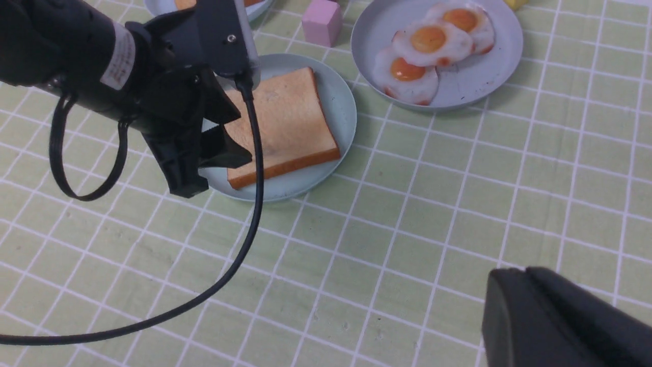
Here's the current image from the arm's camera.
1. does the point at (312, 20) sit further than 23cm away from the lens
yes
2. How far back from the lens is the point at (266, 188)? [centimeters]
Somewhere near 47.5cm.
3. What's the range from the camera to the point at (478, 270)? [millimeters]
Its depth is about 415mm.
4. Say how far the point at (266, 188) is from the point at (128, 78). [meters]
That's roughly 0.197m.
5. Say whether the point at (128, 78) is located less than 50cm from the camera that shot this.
yes
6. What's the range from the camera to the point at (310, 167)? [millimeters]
That's 479mm.
